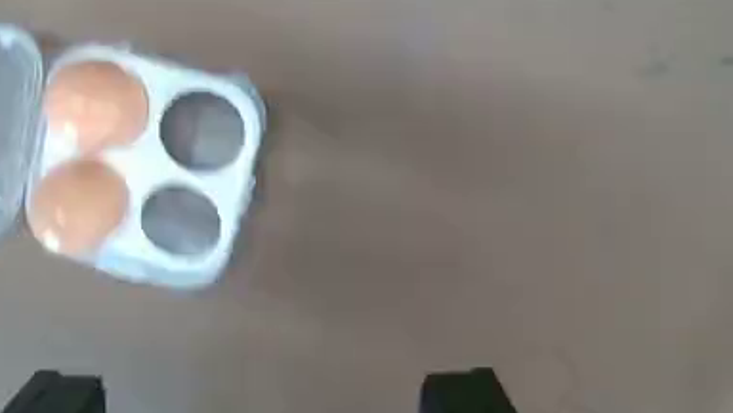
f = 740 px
<question>Grasp planning: width of the egg near (77, 203)?
1. 1 in
2. 2 in</question>
<answer>2.</answer>
